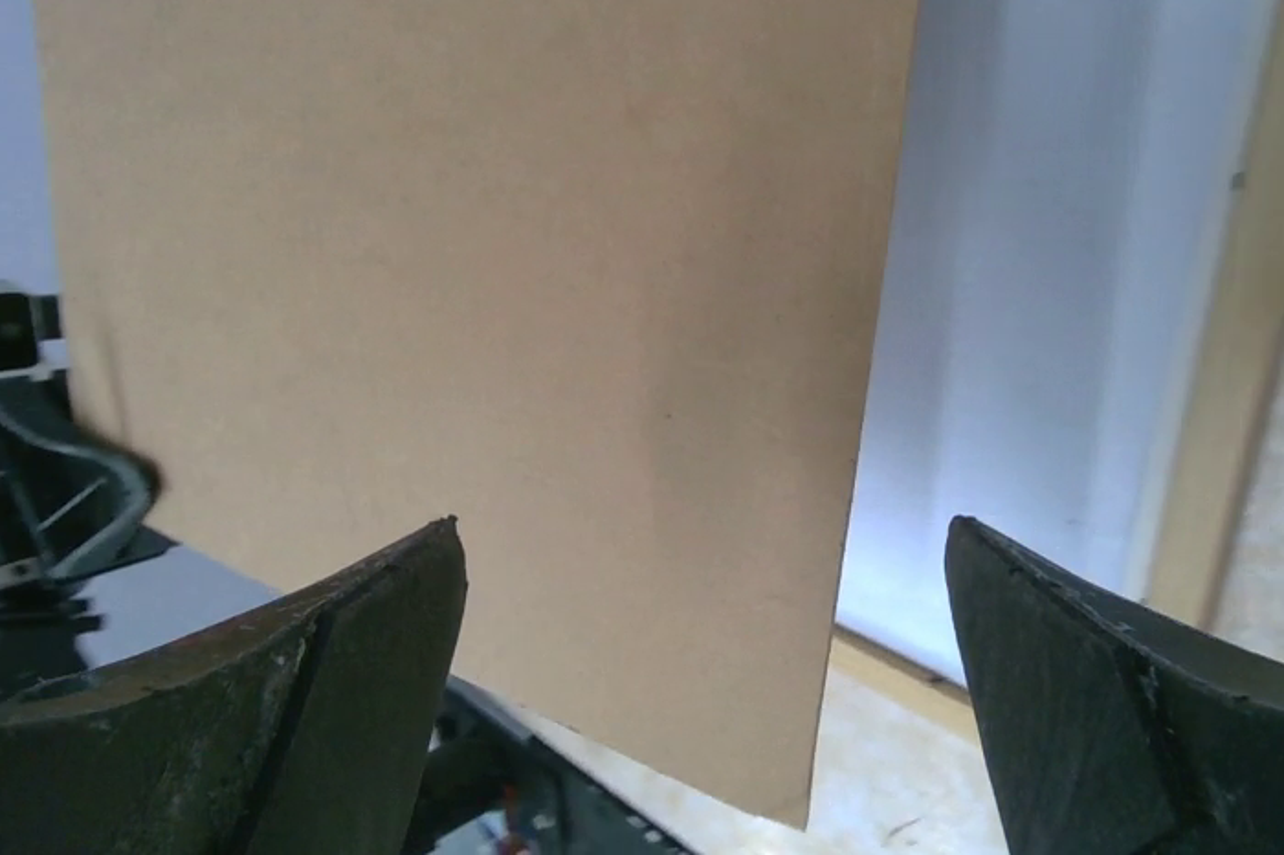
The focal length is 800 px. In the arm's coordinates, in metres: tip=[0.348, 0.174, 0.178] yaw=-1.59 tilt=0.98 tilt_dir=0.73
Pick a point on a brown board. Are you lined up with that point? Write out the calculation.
Brown board: at (475, 208)
Spot straight below the gripper: (789, 501)
Gap right in the image ≈ -0.086 m
Gap up in the image ≈ 0.060 m
Image right, in the arm's axes = (cos(yaw), sin(yaw)) = (cos(-1.59), sin(-1.59)) = (-0.019, -1.000)
Image up, in the arm's axes = (-sin(yaw), cos(yaw)) = (1.000, -0.019)
Move = gap right · image right + gap up · image up = -0.086 · (-0.019, -1.000) + 0.060 · (1.000, -0.019) = (0.062, 0.085) m
New position = tip + move = (0.348, 0.174) + (0.062, 0.085) = (0.410, 0.259) m
Distance to move = √(0.062² + 0.085²) = 0.105 m
Lined up (within 0.02 m)? 0.105 ≥ 0.02, so no
